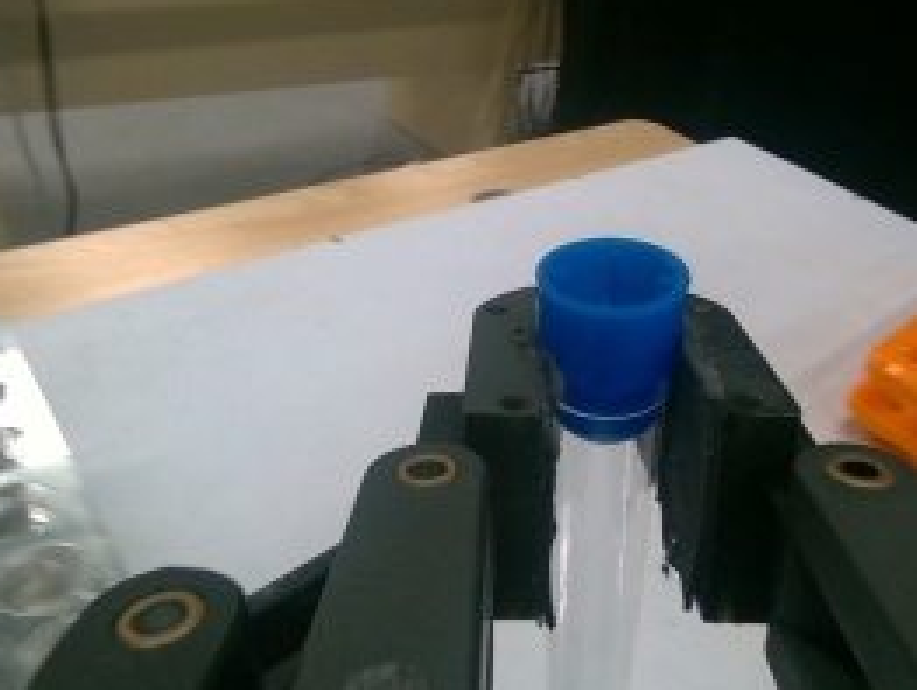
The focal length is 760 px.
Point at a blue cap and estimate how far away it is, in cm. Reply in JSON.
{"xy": [614, 281], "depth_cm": 10.0}
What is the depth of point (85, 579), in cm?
17.1
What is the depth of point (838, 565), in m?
0.06
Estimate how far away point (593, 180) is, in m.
0.56
